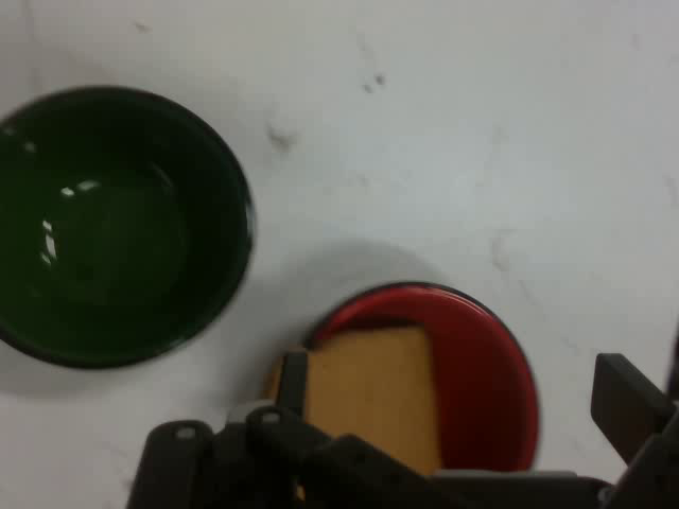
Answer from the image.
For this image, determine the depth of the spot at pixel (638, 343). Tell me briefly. It's about 45.1 cm away.
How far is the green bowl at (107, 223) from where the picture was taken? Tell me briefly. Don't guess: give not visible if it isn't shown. 37.0 cm from the camera.
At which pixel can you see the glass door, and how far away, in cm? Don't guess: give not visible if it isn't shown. not visible
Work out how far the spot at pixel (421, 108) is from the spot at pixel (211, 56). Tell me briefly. About 14.1 cm apart.
